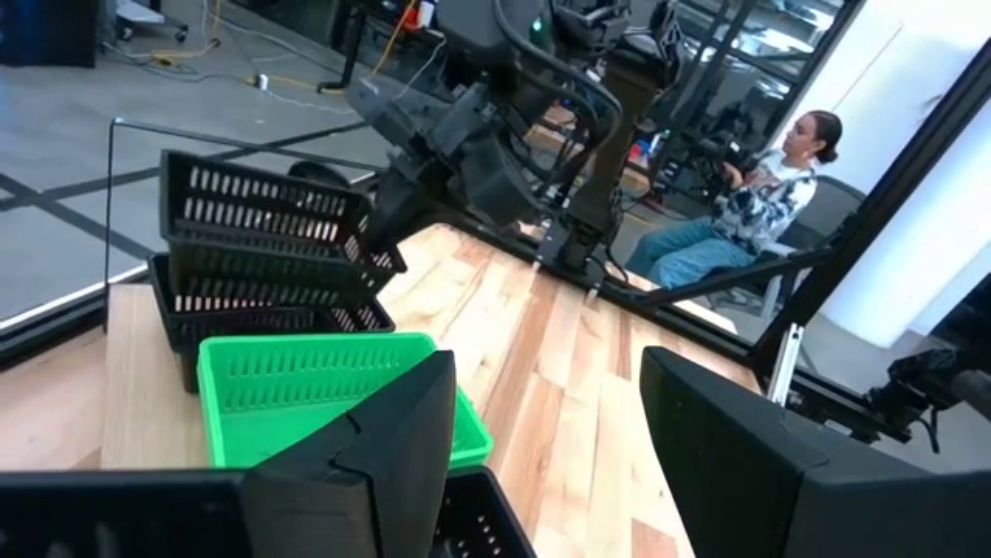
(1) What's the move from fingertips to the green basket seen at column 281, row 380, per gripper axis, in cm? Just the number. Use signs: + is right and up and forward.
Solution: -15.6, -11.8, +19.2
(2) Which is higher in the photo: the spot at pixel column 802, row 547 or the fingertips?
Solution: the fingertips
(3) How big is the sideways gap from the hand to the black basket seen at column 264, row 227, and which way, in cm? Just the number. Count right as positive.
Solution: -20.9
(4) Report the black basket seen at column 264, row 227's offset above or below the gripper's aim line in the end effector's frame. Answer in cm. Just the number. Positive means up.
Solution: -4.3
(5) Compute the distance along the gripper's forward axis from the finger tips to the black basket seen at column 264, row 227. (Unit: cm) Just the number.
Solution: 31.2
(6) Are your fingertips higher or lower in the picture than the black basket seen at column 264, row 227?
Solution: lower
